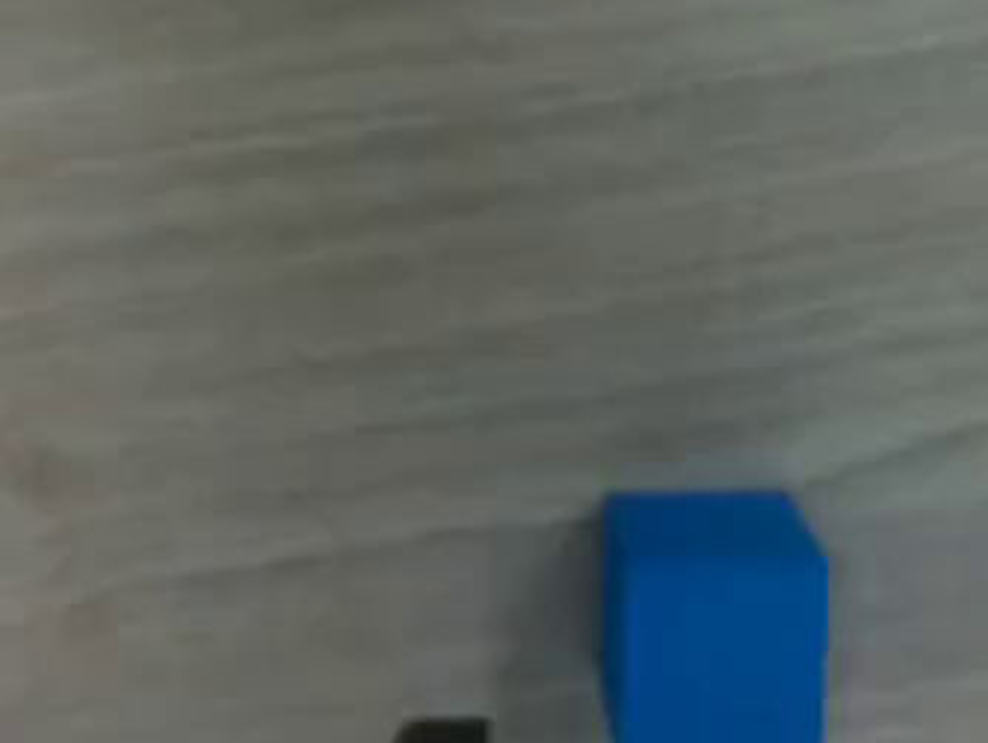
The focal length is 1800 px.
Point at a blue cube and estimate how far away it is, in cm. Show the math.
Position in the image: (714, 646)
Endpoints: (604, 626), (826, 626)
Apparent size = 826 - 604 = 222 px
True size ~ 2.8 cm
Distance = focal length * true size / apparent size = 1800 * 2.8 / 222 = 22.7 cm
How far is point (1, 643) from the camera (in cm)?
23.5
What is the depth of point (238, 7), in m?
0.23
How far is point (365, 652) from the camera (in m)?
0.24
